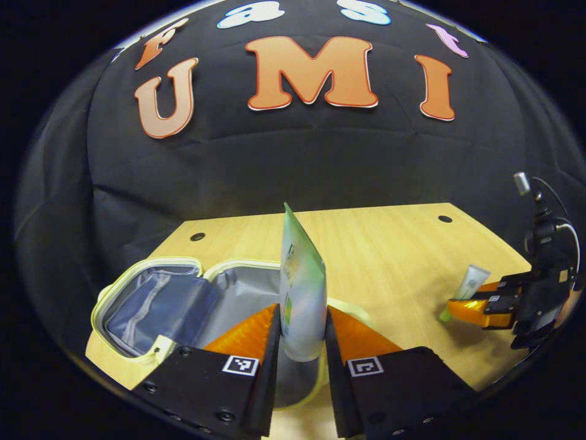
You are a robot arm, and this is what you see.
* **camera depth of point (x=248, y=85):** 0.429 meters
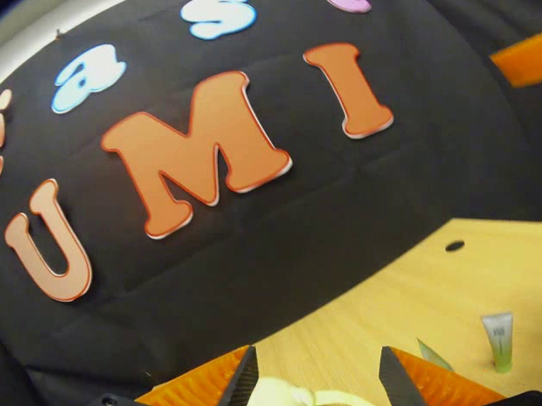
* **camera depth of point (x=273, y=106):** 0.610 meters
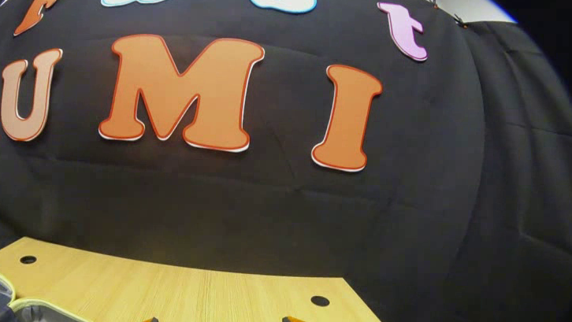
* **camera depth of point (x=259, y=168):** 0.571 meters
